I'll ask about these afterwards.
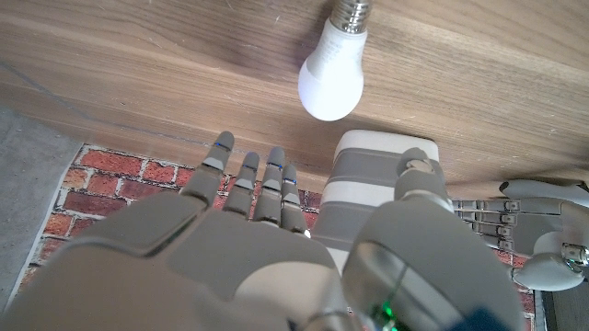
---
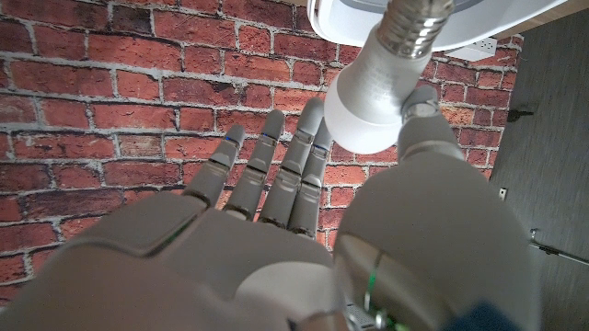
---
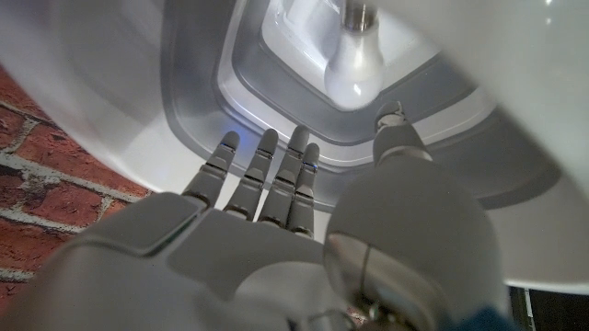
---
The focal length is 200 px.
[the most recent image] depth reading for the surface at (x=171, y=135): 6 inches
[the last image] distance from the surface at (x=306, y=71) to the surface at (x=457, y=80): 6 inches
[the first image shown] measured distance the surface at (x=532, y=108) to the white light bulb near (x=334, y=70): 9 inches
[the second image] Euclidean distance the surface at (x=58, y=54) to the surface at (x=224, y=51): 14 inches
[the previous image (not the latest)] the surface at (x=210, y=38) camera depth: 21 inches
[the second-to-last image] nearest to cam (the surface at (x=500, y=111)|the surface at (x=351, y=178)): the surface at (x=351, y=178)
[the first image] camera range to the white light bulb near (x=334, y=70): 6 inches
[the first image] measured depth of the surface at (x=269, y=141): 16 inches
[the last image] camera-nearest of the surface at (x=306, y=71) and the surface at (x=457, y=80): the surface at (x=457, y=80)
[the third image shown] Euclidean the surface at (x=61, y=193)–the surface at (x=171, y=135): 14 inches
